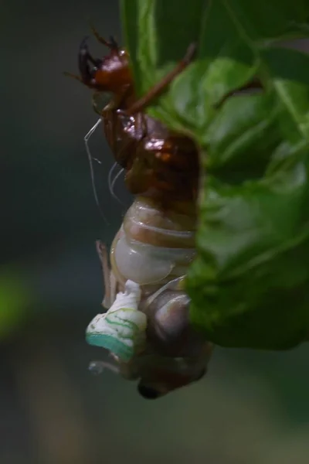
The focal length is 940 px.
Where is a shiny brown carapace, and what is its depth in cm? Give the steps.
Location: (139, 131)
Opposite edges: (93, 29), (181, 200)
Apparent span = sqrt((181 - 93)^2 + (200 - 29)^2) = 192 px
True span ≈ 2.7 cm
Depth = focal length * true span / apparent span = 940 * 2.7 / 192 = 13.2 cm
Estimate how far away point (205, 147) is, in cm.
10.4
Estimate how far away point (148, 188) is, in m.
0.134
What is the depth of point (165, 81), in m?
0.110
